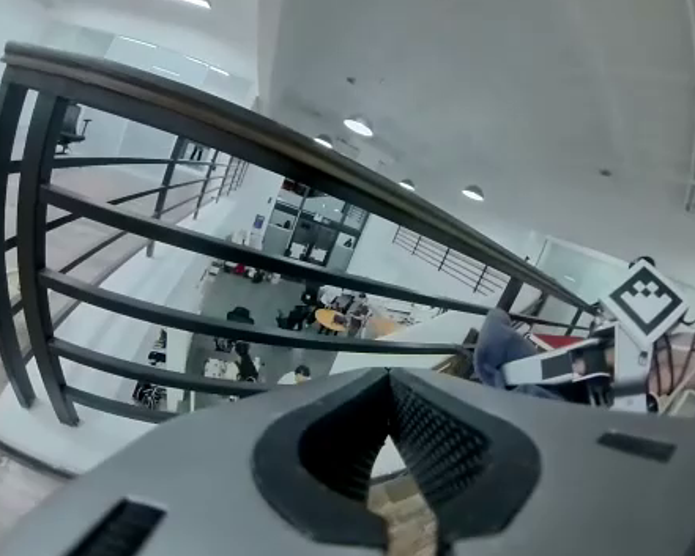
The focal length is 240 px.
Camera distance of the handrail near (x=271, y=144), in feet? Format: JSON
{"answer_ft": 1.3}
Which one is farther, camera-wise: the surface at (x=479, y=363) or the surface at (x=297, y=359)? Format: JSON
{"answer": "surface at (x=297, y=359)"}
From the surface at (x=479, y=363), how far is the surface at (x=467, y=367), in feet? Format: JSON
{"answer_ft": 3.5}
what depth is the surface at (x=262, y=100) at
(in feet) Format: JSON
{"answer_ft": 13.5}
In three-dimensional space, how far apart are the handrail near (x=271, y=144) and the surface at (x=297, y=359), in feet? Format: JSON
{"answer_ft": 19.5}
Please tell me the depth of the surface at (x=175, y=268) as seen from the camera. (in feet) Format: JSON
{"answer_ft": 5.4}
